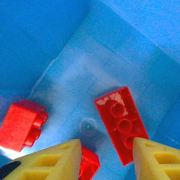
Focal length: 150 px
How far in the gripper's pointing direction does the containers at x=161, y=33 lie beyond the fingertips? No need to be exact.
7 centimeters in the pointing direction.

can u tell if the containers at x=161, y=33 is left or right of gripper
Going by the photo, right.

